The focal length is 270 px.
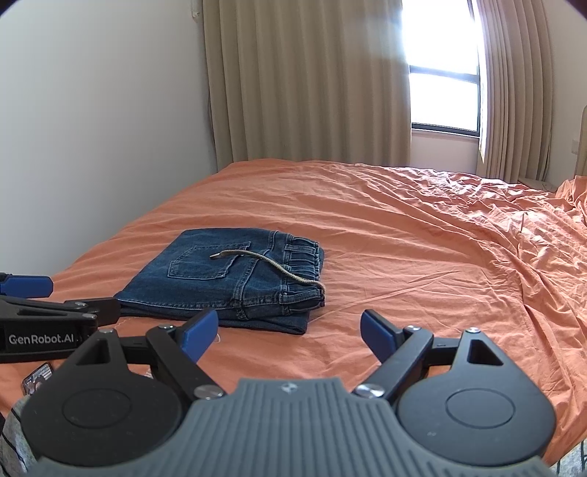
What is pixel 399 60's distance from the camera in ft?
4.349

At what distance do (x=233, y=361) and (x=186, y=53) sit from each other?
189.6cm

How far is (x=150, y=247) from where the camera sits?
56.8 cm

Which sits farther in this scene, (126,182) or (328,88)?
(328,88)

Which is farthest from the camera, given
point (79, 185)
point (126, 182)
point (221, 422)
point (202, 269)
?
point (126, 182)

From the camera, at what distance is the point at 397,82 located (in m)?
1.409

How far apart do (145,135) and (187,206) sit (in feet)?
2.587

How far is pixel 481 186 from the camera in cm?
88.9

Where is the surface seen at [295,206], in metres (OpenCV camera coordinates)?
(0.009, -0.116, 0.775)

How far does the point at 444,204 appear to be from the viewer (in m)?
0.766

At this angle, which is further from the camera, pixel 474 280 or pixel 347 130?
pixel 347 130

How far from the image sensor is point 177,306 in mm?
368

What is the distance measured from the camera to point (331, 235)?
60.5cm

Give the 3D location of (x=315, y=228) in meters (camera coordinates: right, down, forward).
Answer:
(0.053, -0.042, 0.623)

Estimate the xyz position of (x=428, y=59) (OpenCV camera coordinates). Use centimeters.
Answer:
(98.3, -135.4, 145.3)

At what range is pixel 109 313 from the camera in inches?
5.94

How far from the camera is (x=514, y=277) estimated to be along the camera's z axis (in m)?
0.421

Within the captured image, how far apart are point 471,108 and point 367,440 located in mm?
2318

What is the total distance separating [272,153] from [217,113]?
1.719 feet

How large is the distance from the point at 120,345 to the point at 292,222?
580 millimetres

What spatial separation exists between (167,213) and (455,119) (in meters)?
2.033

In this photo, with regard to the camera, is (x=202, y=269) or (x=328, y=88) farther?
(x=328, y=88)

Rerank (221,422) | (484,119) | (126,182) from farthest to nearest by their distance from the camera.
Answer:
(484,119) → (126,182) → (221,422)
